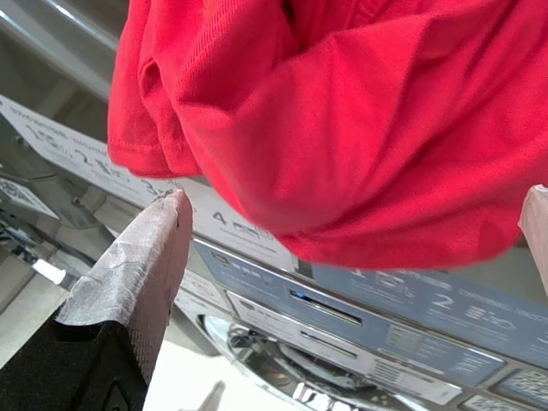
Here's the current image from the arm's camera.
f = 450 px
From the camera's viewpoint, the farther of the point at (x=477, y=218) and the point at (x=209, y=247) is the point at (x=209, y=247).
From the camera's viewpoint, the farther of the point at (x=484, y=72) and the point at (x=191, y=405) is the point at (x=191, y=405).
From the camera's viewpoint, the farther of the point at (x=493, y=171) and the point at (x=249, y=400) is the point at (x=249, y=400).
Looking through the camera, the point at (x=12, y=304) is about 1668 millimeters away.
